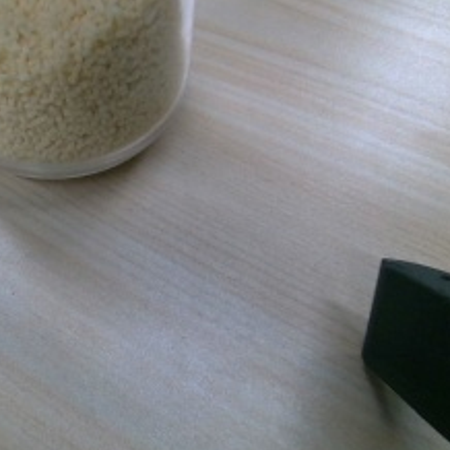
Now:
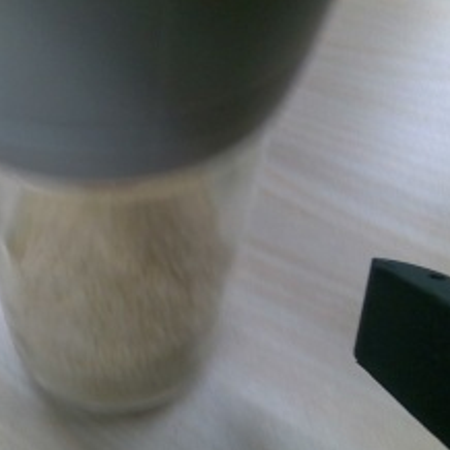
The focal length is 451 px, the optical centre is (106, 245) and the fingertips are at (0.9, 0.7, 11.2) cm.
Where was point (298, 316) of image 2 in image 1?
[277, 103]
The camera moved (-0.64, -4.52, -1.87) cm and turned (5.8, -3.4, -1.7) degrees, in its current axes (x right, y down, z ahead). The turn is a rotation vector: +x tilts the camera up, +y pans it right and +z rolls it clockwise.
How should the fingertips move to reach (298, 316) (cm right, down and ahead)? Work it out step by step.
In image 1: (277, 103)
Lens distortion: small
With the camera's turn undone = (277, 103) rotated by (-5.8, 3.4, 1.7) degrees = (307, 154)
Disparity in y = 154 - 316 = -162 px
Pixels from centre = 154 - 245 = -91 px
Depth = (focal length · move down - pixels from centre · move ahead) / disparity = (451 · (-4.52) - (-91) · (-1.87)) / (-162) = (-2038.52 - 170.17) / (-162) = -2208.69 / (-162) = 13.6 cm
Right of the camera = (x - centre x) · depth / focal length = (298 - 106) · 13.6 / 451 = 5.8 cm
Down from the camera = (y - centre y) · depth / focal length = (316 - 245) · 13.6 / 451 = 2.1 cm
From the fingertips = (right, down, depth) - fingertips = (5.8, 2.1, 13.6) - (0.9, 0.7, 11.2) = (4.9, 1.4, 2.4) cm
Would closing now pinch that exact spot? no
